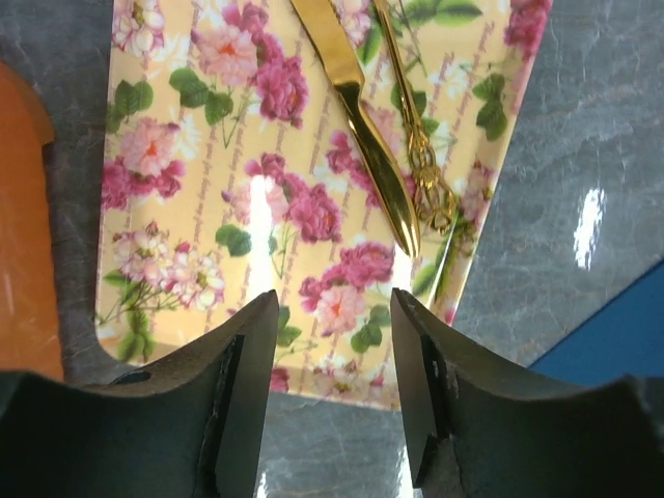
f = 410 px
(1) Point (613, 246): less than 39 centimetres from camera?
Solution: Yes.
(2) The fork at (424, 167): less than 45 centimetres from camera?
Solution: Yes.
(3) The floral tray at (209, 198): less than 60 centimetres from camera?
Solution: Yes.
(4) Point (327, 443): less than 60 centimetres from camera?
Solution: Yes.
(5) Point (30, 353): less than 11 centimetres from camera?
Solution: No.
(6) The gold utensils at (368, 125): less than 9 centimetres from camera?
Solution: No.
